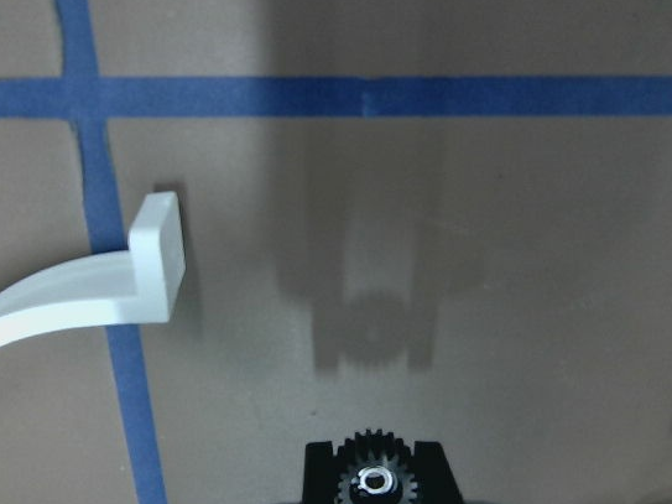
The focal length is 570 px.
From the camera, how far is the bearing gear at (x=374, y=482), in centimeters? Round it.

14

Give me the depth of the spot at pixel (x=88, y=360). [centimeters] Round it.

17

Range to the spot at pixel (x=279, y=58), in centimeters? Round it.

14

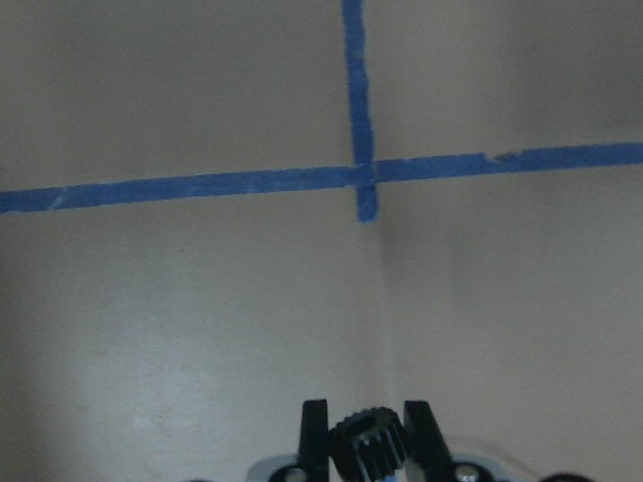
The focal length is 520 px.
From the camera, how far is the spot at pixel (x=319, y=188), in centimeters? Round it.

24

Give me the depth of the bearing gear at (x=362, y=446). [centimeters] Round it.

13

Range to the spot at pixel (x=221, y=92), in centimeters? Round it.

23

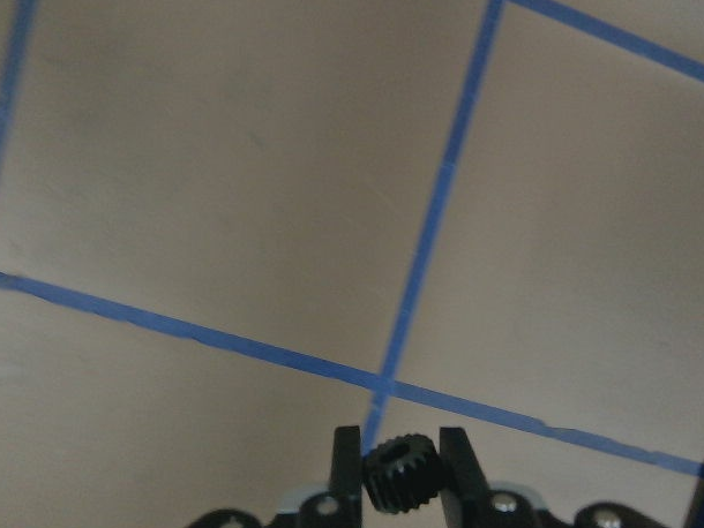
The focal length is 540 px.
From the camera, how far is the small black bearing gear at (x=399, y=475), in centimeters? Round it.

13

Give me the depth of the spot at pixel (x=601, y=120). [centimeters] Round it.

32

Range to the spot at pixel (x=142, y=142), in centimeters? Round it.

30

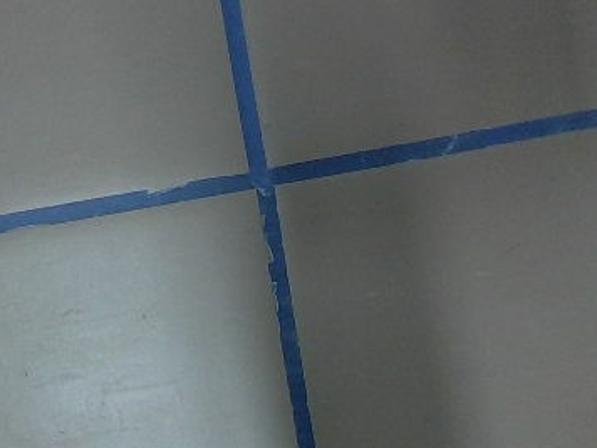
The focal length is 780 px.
From the camera, how far is the spot at pixel (x=143, y=336), in centimeters? Round it.

43

Give me the depth of the spot at pixel (x=203, y=146). [centimeters] Round it.

43

Range to the spot at pixel (x=200, y=289), in centimeters? Round it.

43

